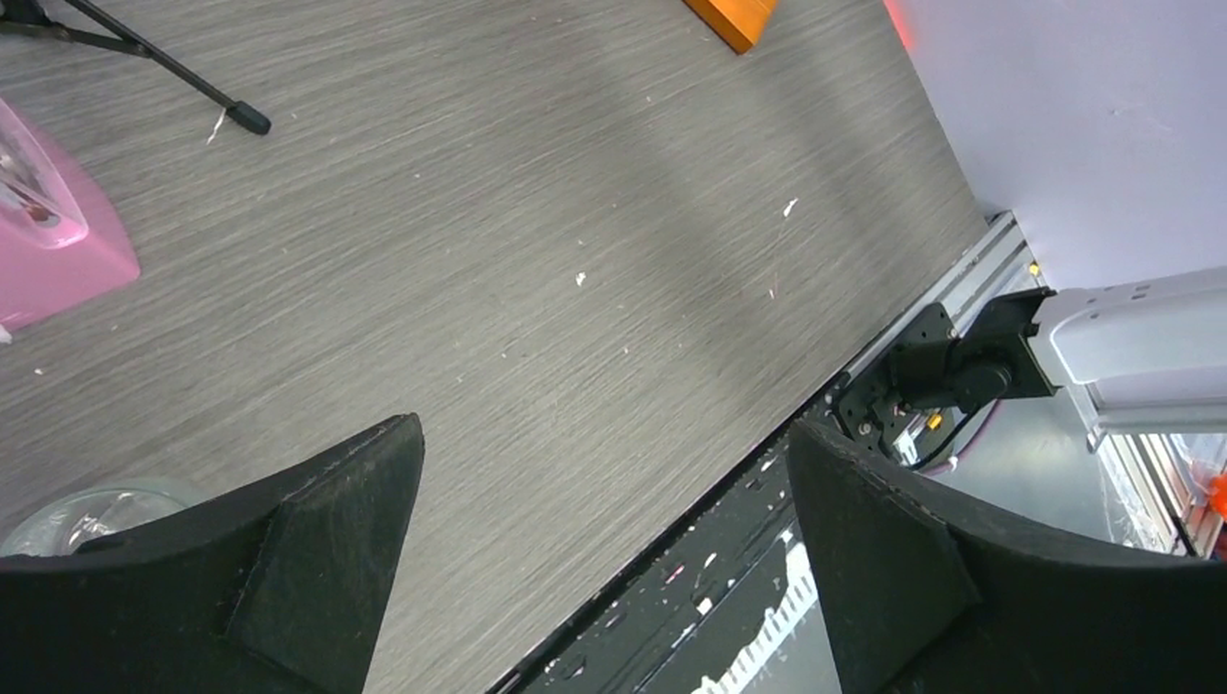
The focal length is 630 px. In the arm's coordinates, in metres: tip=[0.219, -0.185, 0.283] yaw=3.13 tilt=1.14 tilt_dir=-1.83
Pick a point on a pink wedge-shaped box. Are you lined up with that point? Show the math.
Pink wedge-shaped box: at (65, 249)
Going straight down, the gripper lands at: (402, 457)
Gap right in the image: about -0.160 m
Gap up in the image: about 0.085 m
Image right, in the arm's axes = (cos(yaw), sin(yaw)) = (cos(3.13), sin(3.13)) = (-1.000, 0.012)
Image up, in the arm's axes = (-sin(yaw), cos(yaw)) = (-0.012, -1.000)
Move = gap right * image right + gap up * image up = -0.160 * (-1.000, 0.012) + 0.085 * (-0.012, -1.000) = (0.159, -0.087) m
Goal = tip + move = (0.219, -0.185) + (0.159, -0.087) = (0.378, -0.272) m
Distance to move = sqrt(0.159^2 + (-0.087)^2) = 0.181 m
Lined up (within 0.02 m)? 0.181 >= 0.02, so no
